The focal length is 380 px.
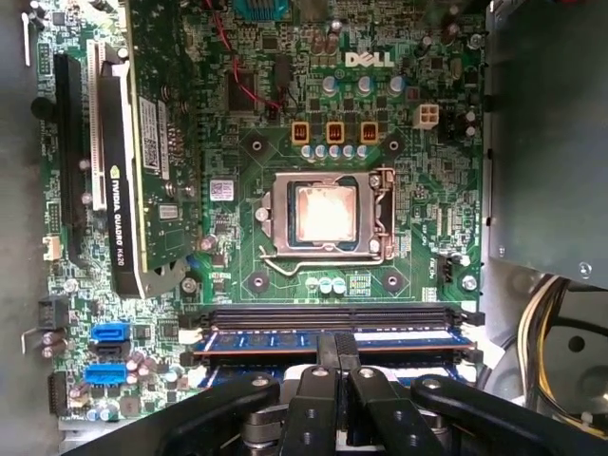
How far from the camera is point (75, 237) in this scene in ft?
0.67

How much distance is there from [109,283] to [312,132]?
5.57 inches

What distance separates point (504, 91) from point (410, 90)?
5.1 cm

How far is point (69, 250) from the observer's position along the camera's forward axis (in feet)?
0.67

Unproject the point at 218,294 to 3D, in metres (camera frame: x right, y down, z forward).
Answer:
(-0.049, 0.035, 0.212)

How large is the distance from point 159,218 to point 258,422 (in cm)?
8.8

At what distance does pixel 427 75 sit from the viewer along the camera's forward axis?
0.20m

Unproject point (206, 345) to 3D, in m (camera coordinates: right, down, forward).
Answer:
(-0.050, 0.058, 0.193)

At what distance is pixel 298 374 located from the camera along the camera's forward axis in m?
0.12

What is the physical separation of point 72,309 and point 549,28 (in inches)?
10.99

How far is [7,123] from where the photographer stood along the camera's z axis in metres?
0.19

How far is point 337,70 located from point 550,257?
140mm

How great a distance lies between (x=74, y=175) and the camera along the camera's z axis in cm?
19.9

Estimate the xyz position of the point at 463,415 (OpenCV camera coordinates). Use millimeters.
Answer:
(41, 48, 97)

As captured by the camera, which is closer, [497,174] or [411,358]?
[411,358]

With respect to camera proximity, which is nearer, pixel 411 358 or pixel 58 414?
pixel 411 358

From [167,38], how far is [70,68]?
6.9 cm

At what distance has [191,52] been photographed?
0.20 meters

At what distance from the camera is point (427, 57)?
0.20 m

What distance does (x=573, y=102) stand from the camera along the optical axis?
150 millimetres
